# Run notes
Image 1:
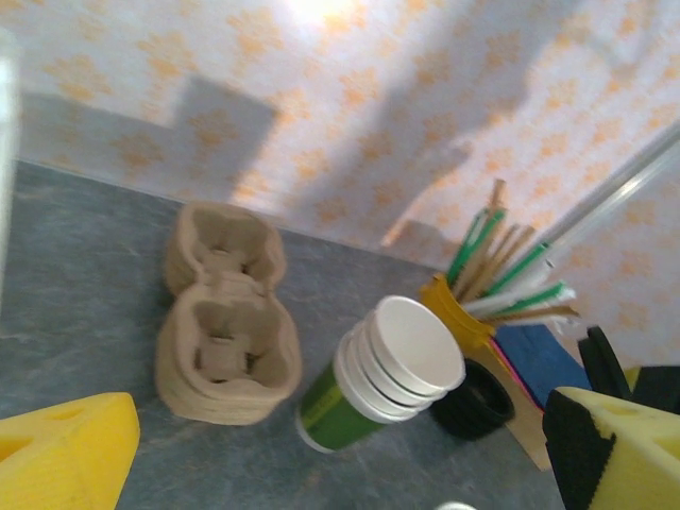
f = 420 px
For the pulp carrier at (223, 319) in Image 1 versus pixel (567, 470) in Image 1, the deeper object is the pulp carrier at (223, 319) in Image 1.
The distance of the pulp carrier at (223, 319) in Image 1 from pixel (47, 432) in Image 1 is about 30.4 cm.
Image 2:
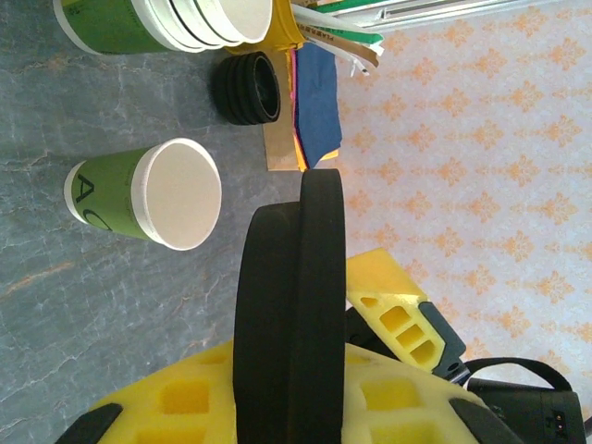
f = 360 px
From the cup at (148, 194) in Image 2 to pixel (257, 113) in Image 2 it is 24.6 cm.
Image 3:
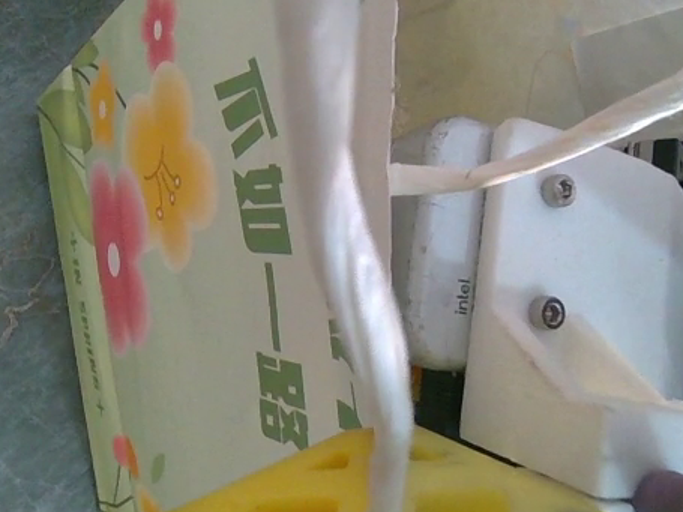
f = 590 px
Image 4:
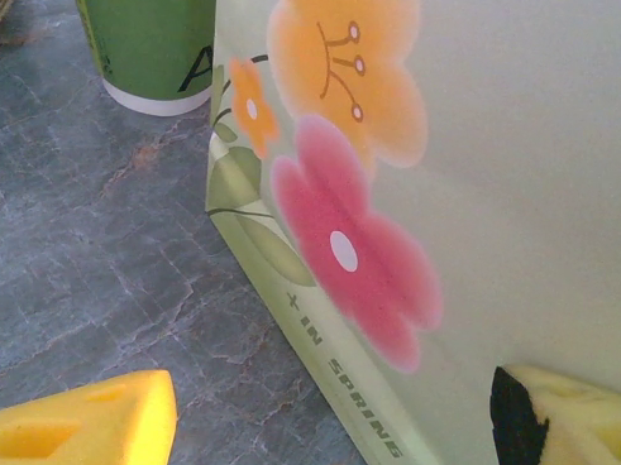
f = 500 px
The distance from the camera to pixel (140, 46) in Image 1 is 42.3 cm.
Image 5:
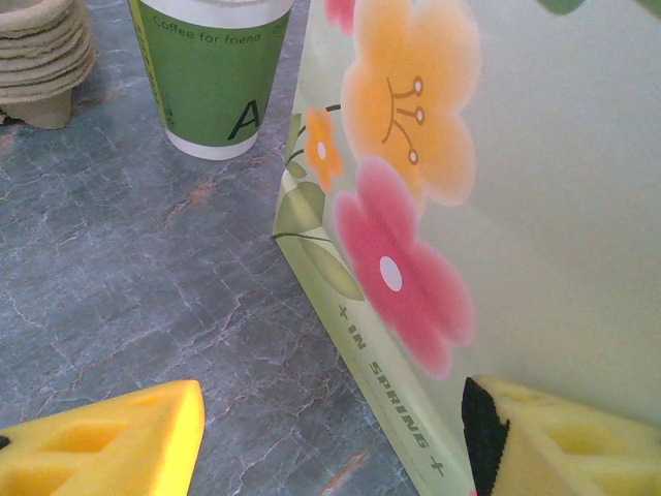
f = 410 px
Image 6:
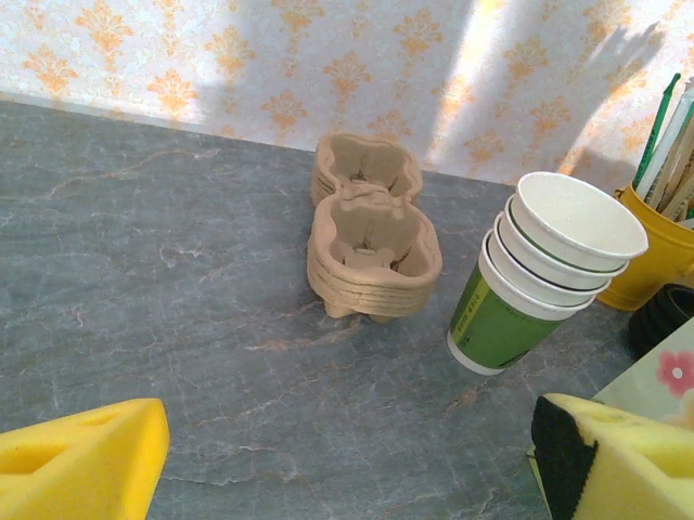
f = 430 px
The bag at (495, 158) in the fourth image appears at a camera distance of 8.1 cm.
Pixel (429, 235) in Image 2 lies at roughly 74.6 cm from the camera.
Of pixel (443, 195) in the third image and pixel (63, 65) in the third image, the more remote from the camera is pixel (63, 65) in the third image.
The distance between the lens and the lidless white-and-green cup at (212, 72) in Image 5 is 19.7 cm.
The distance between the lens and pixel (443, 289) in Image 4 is 10.5 cm.
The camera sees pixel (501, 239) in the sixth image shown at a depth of 29.8 cm.
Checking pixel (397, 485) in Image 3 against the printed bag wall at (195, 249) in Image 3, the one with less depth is pixel (397, 485) in Image 3.
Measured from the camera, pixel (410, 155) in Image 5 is 10.0 cm away.
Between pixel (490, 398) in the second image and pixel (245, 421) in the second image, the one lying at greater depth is pixel (490, 398) in the second image.
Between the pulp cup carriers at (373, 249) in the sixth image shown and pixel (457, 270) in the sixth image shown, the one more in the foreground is the pulp cup carriers at (373, 249) in the sixth image shown.
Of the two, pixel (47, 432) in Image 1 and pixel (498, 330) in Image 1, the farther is pixel (498, 330) in Image 1.
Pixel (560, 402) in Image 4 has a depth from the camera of 7.4 cm.
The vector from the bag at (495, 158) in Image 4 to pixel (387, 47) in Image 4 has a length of 2.9 cm.
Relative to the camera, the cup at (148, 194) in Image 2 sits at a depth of 25.2 cm.
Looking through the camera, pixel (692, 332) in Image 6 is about 20.5 cm away.
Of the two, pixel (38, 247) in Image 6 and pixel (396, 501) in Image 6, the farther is pixel (38, 247) in Image 6.
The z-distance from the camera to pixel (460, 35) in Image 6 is 50.7 cm.
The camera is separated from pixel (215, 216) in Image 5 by 23.6 cm.
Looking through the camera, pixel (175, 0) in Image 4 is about 19.5 cm away.
